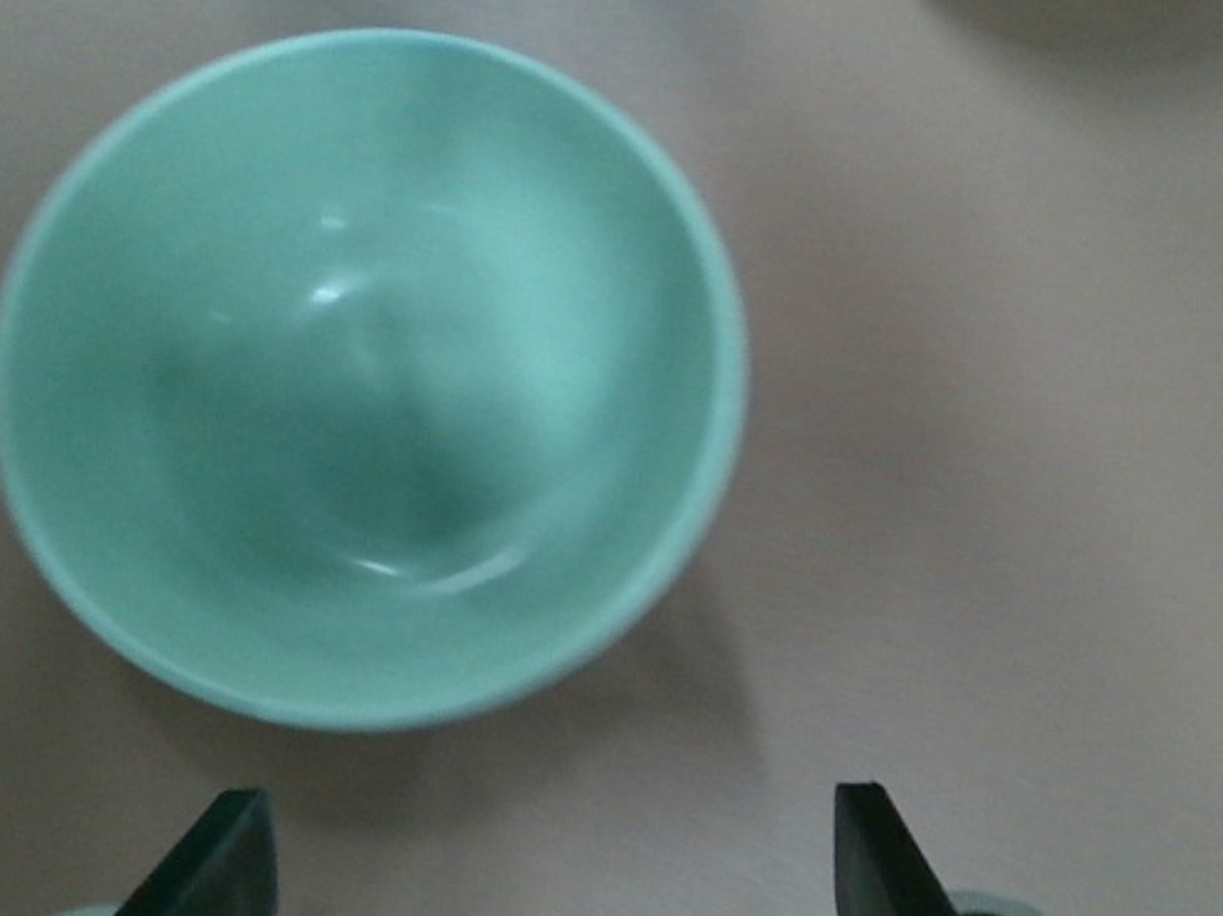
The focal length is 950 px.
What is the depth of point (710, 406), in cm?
17.3
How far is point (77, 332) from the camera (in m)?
0.179
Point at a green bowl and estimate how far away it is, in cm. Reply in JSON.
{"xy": [364, 357], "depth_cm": 21.9}
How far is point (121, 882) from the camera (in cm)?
19.8
